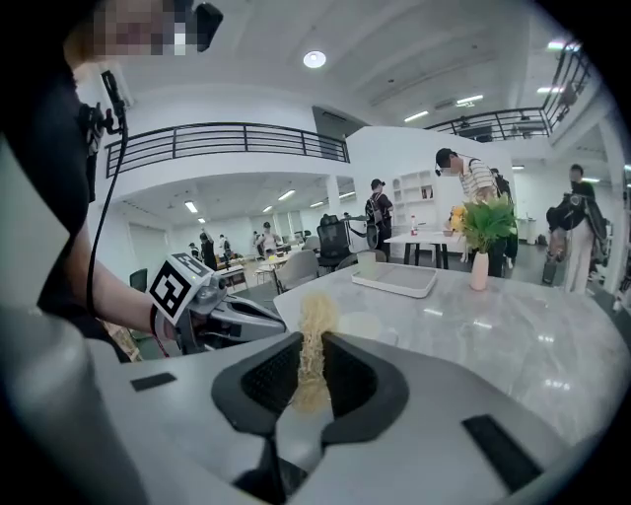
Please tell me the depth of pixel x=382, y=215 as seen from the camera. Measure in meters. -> 2.51 m
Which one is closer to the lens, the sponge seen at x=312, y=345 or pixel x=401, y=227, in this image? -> the sponge seen at x=312, y=345
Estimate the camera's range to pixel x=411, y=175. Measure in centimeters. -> 273 cm
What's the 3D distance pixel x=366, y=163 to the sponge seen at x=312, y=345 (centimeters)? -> 443 cm
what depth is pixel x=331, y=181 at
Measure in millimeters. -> 3682 mm
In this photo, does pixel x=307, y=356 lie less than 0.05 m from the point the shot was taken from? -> no
